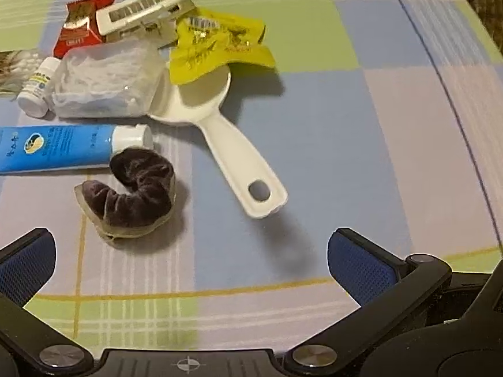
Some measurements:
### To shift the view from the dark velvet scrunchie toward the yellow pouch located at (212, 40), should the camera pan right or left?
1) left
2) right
2) right

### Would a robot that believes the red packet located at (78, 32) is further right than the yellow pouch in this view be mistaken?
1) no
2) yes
2) yes

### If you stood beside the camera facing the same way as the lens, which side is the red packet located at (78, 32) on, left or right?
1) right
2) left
2) left

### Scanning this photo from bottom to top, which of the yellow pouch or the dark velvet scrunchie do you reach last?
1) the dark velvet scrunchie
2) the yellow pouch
2) the yellow pouch

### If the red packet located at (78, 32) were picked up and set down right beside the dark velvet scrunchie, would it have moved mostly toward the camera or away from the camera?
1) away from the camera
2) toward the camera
2) toward the camera

